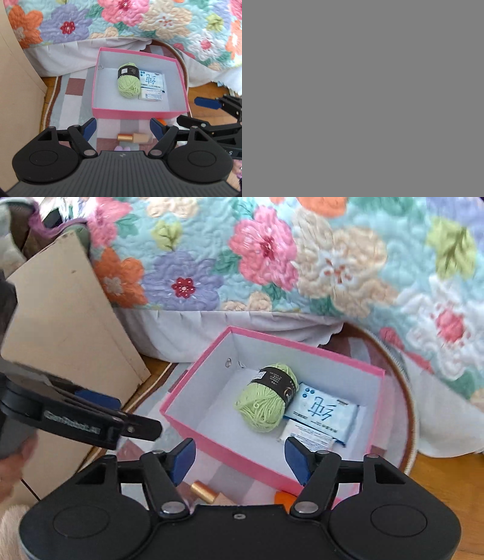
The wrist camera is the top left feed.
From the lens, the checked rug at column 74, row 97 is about 14.4in away.
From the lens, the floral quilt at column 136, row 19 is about 11.5in away.
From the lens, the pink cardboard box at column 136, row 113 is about 11.2in away.
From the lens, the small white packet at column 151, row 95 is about 15.4in away.
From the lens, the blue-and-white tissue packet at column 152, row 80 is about 16.7in away.
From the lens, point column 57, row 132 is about 3.0in away.
